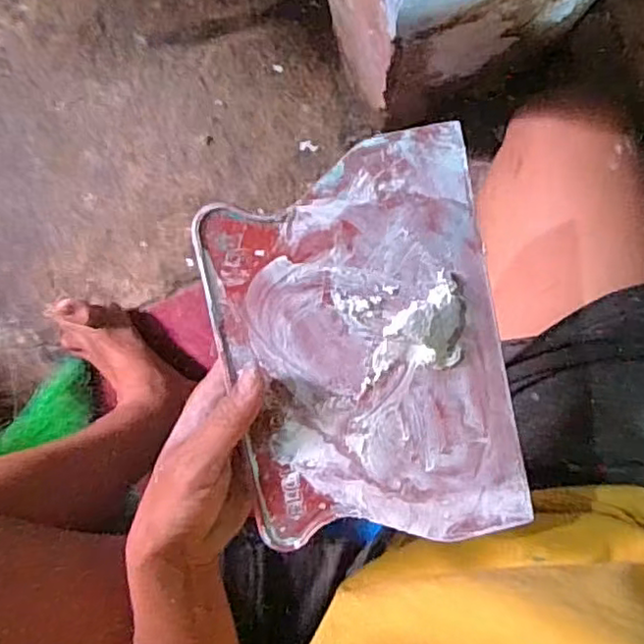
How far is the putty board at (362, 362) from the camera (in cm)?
32.4
